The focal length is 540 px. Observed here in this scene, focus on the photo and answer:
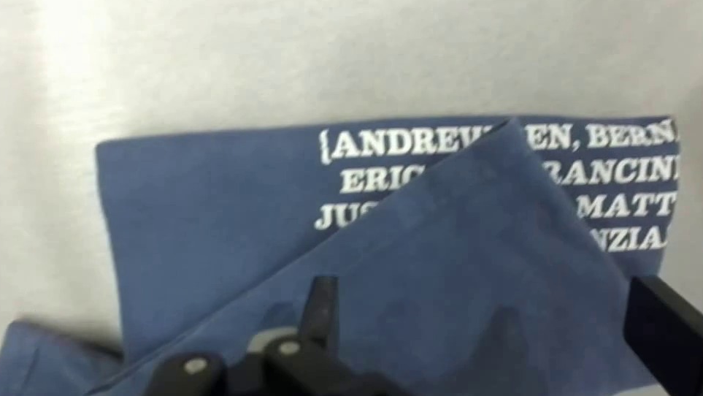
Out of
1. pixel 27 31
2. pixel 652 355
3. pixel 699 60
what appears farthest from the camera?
pixel 699 60

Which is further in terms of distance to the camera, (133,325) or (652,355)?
(133,325)

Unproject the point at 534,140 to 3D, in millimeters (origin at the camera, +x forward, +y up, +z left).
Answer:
(221, 24, -76)

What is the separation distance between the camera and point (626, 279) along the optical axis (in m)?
0.23

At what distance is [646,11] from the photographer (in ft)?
0.76

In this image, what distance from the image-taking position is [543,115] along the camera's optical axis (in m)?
0.23

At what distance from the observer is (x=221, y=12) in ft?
0.70

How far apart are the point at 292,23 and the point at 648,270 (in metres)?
0.19

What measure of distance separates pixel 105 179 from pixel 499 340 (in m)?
0.17

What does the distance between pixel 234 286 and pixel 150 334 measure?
4.0cm

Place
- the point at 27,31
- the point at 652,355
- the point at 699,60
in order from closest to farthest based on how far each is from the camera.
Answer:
the point at 652,355
the point at 27,31
the point at 699,60

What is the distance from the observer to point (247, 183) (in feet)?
0.72

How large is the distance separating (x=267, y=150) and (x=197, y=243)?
47mm

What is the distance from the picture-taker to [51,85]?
0.22m

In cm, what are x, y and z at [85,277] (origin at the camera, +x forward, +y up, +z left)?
(23.2, -3.4, 11.3)

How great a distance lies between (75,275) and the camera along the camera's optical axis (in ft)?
0.76

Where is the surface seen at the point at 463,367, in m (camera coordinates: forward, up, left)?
(0.229, -0.074, -0.049)

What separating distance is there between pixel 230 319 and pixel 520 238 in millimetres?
124

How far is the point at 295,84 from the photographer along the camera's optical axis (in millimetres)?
222

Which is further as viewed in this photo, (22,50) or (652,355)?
(22,50)

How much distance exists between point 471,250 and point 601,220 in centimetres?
6.1

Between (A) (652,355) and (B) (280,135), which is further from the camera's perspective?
(B) (280,135)

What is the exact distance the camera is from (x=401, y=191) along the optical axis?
0.706ft
